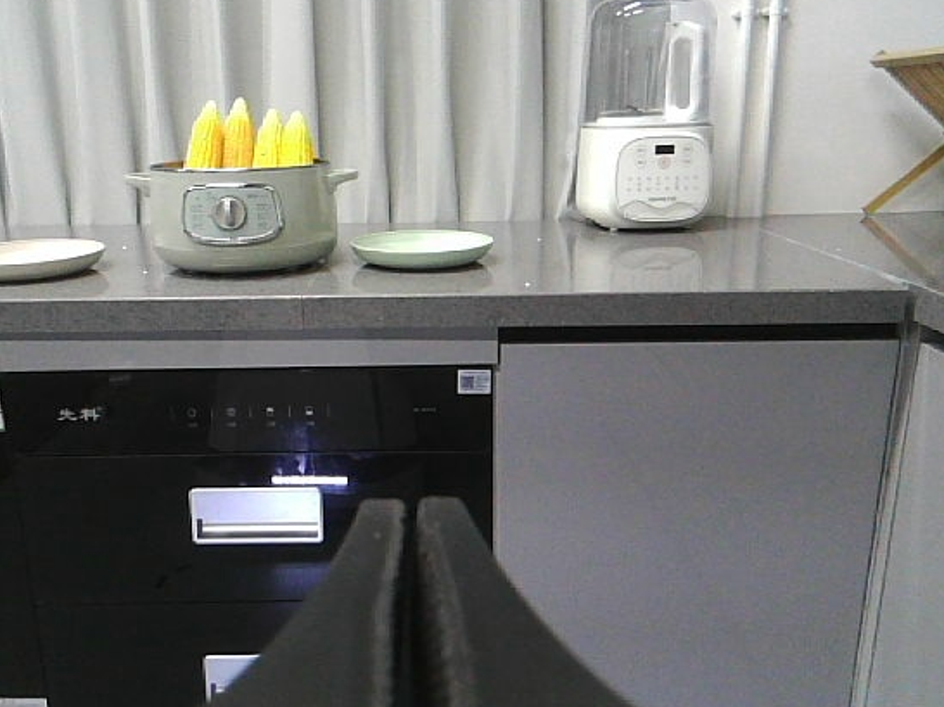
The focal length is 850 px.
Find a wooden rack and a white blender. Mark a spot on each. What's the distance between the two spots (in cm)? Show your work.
Wooden rack: at (931, 106), depth ≈ 134.9 cm
White blender: at (647, 116), depth ≈ 137.8 cm
Gap across the image ≈ 43.2 cm
Depth gap = 137.8 - 134.9 = 2.9 cm
Distance = √(gap across the image² + depth gap²) = √(43.2² + 2.9²) = 43.3 cm
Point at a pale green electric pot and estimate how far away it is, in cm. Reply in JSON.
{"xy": [232, 220], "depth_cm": 103.1}
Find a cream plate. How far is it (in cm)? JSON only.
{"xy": [25, 260], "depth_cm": 116.7}
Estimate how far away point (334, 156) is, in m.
1.568
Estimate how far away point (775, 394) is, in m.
1.010
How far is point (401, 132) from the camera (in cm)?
155.8
